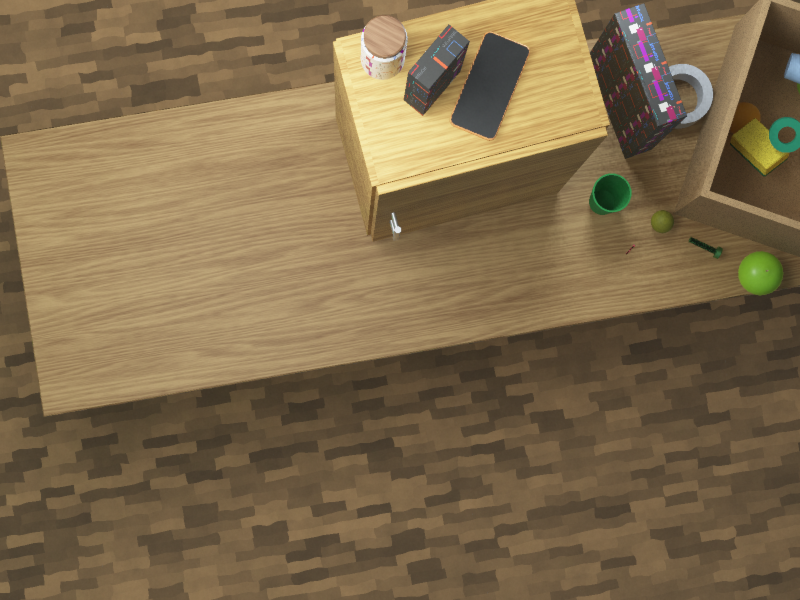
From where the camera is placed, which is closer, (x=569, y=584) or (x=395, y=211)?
(x=395, y=211)

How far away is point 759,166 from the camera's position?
2.782 meters

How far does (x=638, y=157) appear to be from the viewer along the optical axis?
113.61 inches

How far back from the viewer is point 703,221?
285.7 centimetres

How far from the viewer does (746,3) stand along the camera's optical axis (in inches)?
140.30

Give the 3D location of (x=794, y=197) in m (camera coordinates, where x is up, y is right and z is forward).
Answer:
(0.192, 0.738, 2.886)

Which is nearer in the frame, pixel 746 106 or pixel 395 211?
pixel 395 211

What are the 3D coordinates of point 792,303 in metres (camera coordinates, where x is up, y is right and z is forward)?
(-0.008, 0.892, 3.506)

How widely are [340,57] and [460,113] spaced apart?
199mm

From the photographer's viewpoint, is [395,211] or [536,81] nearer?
[536,81]

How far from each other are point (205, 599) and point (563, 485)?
0.834 meters

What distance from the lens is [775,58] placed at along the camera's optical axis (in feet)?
9.541

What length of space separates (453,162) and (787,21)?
824mm

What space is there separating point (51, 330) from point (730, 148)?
130.4 cm

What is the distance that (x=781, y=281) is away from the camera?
111.26 inches

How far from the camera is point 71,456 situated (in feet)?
11.223

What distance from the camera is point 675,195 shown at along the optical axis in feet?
9.454
